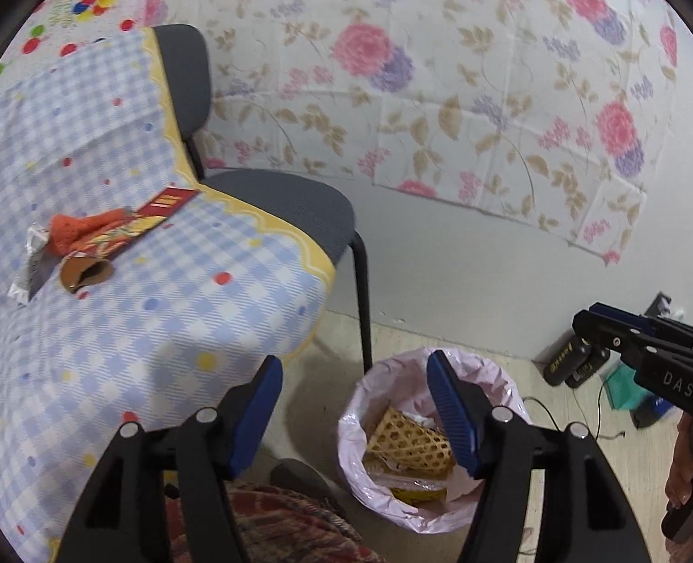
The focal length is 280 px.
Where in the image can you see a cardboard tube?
(86, 272)

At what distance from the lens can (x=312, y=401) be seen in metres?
0.626

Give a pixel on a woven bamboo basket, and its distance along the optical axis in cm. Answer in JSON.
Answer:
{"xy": [410, 442], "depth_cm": 38.2}

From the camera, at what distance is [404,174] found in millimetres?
514

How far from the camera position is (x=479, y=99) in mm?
372

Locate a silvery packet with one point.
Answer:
[33,265]

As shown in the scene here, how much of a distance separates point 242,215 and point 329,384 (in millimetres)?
486

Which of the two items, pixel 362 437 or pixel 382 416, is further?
pixel 382 416

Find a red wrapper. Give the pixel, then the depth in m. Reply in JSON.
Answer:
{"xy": [144, 215], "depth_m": 0.326}

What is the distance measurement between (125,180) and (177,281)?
29.6 cm

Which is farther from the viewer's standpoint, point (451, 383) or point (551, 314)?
point (551, 314)

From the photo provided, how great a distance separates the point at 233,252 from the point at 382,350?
56.6cm

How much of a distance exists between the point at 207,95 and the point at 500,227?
25.03 inches

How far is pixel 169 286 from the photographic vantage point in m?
0.225

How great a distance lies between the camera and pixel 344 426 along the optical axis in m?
0.314

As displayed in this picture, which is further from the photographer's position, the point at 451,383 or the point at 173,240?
the point at 173,240

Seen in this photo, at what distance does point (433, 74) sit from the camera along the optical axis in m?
0.372

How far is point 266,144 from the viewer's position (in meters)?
0.557

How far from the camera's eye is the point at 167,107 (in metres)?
0.353

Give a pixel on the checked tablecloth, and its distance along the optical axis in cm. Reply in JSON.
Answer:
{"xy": [125, 311], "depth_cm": 19.6}

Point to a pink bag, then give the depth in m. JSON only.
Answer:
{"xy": [355, 422], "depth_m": 0.323}

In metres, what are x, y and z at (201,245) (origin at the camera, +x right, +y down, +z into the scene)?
(-0.156, -0.040, 0.275)

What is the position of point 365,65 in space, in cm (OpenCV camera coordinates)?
(3.0, -38.7, 39.6)
